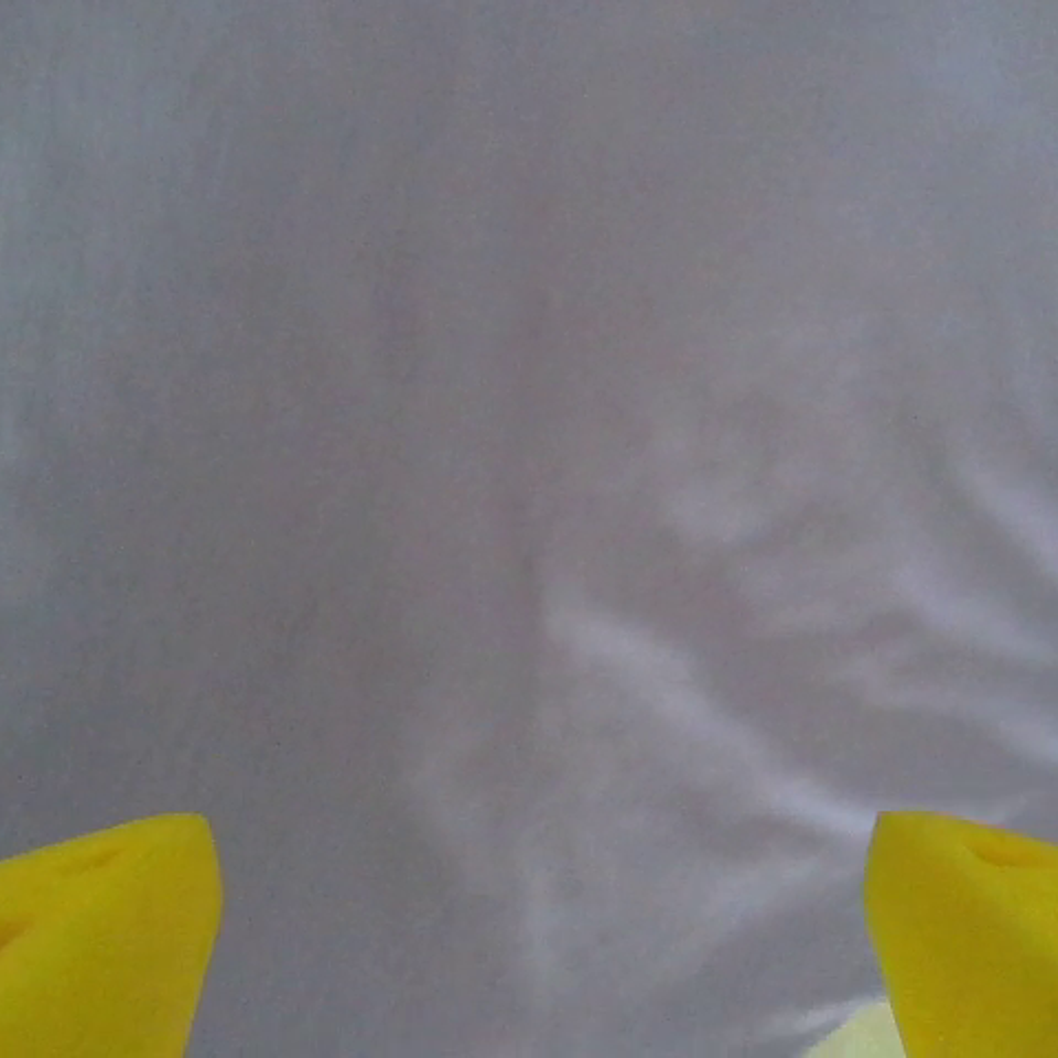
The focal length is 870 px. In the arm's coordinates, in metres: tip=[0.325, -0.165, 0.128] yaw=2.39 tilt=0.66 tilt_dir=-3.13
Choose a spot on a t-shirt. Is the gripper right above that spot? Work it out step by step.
T-shirt: at (547, 441)
Spot straight below the gripper: (296, 688)
Error right in the picture ≈ 0.061 m
Error up in the picture ≈ 0.055 m
Picture right, in the arm's axes = (cos(yaw), sin(yaw)) = (cos(2.39), sin(2.39)) = (-0.731, 0.683)
Picture up, in the arm's axes = (-sin(yaw), cos(yaw)) = (-0.683, -0.731)
Move = error right × picture right + error up × picture up = 0.061 × (-0.731, 0.683) + 0.055 × (-0.683, -0.731) = (-0.082, 0.001) m
New position = tip + move = (0.325, -0.165) + (-0.082, 0.001) = (0.243, -0.164) m
Distance to move = √((-0.082)² + 0.001²) = 0.082 m
Lined up (within 0.02 m)? 0.082 ≥ 0.02, so no
